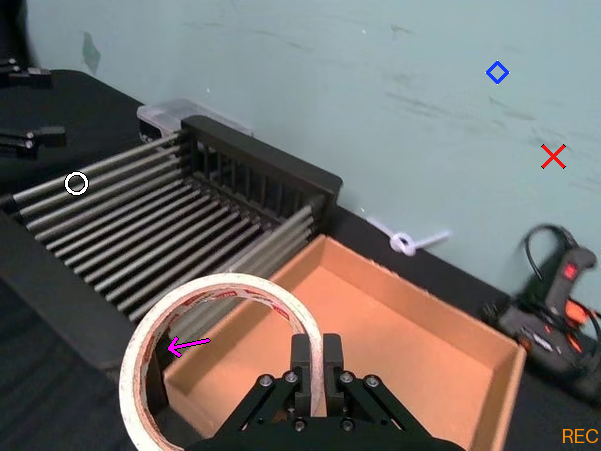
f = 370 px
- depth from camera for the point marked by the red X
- 308 millimetres
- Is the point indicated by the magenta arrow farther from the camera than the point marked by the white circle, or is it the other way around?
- The point marked by the white circle
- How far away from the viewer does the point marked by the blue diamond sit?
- 306 millimetres
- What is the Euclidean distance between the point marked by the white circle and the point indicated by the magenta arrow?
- 226 millimetres
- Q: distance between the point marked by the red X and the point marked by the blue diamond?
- 85 millimetres
